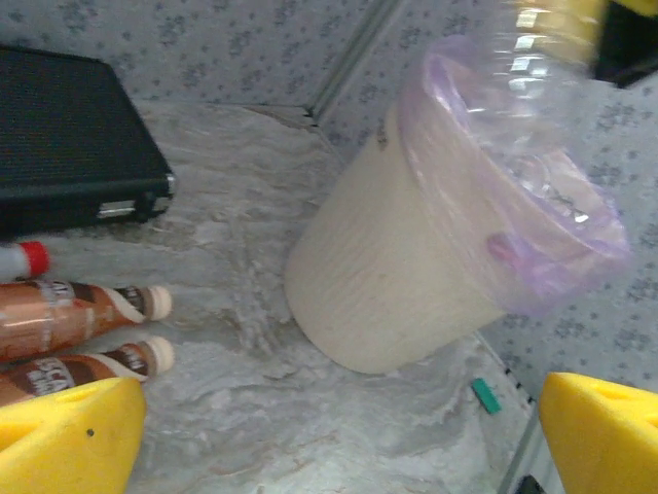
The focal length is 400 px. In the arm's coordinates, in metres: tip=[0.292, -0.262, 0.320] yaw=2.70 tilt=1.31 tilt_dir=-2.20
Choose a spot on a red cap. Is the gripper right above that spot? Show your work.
Red cap: at (31, 256)
Spot straight below the gripper: below the image
Offset right in the image ≈ -0.137 m
Offset up in the image ≈ 0.194 m
Image right, in the arm's axes = (cos(yaw), sin(yaw)) = (cos(2.70), sin(2.70)) = (-0.904, 0.427)
Image up, in the arm's axes = (-sin(yaw), cos(yaw)) = (-0.427, -0.904)
Move = offset right * image right + offset up * image up = -0.137 * (-0.904, 0.427) + 0.194 * (-0.427, -0.904) = (0.041, -0.234) m
Goal = tip + move = (0.292, -0.262) + (0.041, -0.234) = (0.333, -0.496) m
Distance to move = sqrt(0.041^2 + (-0.234)^2) = 0.238 m
Lined up (within 0.02 m)? 0.238 >= 0.02, so no
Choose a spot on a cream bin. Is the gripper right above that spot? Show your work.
Cream bin: at (410, 288)
Spot straight below the gripper: below the image
Offset right in the image ≈ 0.162 m
Offset up in the image ≈ 0.200 m
Image right, in the arm's axes = (cos(yaw), sin(yaw)) = (cos(2.70), sin(2.70)) = (-0.904, 0.427)
Image up, in the arm's axes = (-sin(yaw), cos(yaw)) = (-0.427, -0.904)
Move = offset right * image right + offset up * image up = 0.162 * (-0.904, 0.427) + 0.200 * (-0.427, -0.904) = (-0.232, -0.112) m
Goal = tip + move = (0.292, -0.262) + (-0.232, -0.112) = (0.060, -0.374) m
Distance to move = sqrt((-0.232)^2 + (-0.112)^2) = 0.258 m
Lined up (within 0.02 m)? 0.258 >= 0.02, so no
